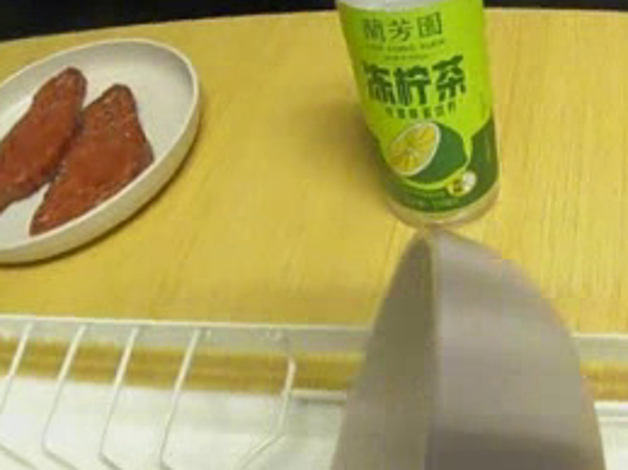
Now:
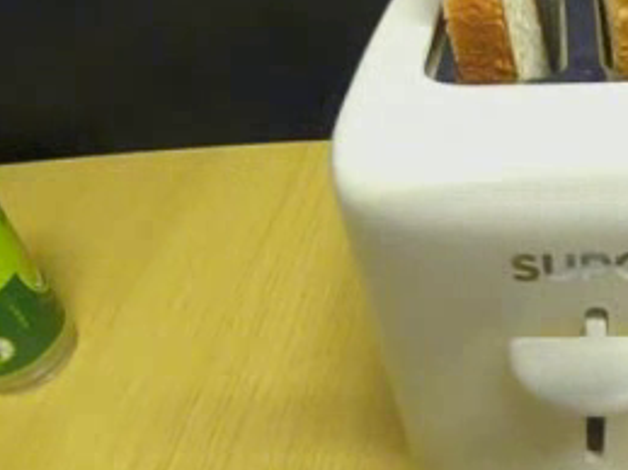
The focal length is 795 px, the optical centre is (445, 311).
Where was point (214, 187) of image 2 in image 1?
[565, 50]
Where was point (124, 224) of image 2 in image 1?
hidden
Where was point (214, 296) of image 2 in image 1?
[626, 146]
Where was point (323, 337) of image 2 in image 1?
out of view
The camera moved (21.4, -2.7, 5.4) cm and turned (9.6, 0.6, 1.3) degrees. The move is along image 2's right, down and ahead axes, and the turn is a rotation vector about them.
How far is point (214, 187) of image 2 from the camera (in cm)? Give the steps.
Same point in image 1: (565, 50)
Lens distortion: too large to triangulate
Estimated depth: about 47.3 cm
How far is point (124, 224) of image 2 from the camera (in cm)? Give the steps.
Same point in image 1: hidden, so can't triangulate
Estimated depth: about 45.7 cm
